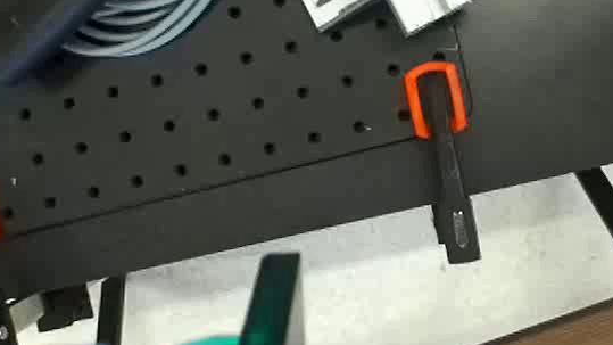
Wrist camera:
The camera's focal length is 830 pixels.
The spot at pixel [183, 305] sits 1265 millimeters from the camera.
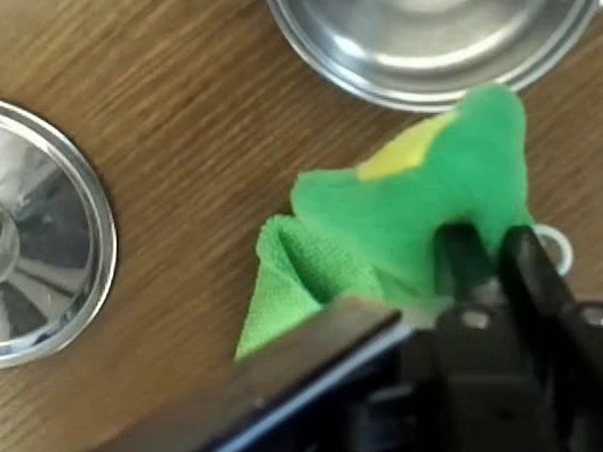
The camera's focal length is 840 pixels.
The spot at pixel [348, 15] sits 261 millimeters from the camera.
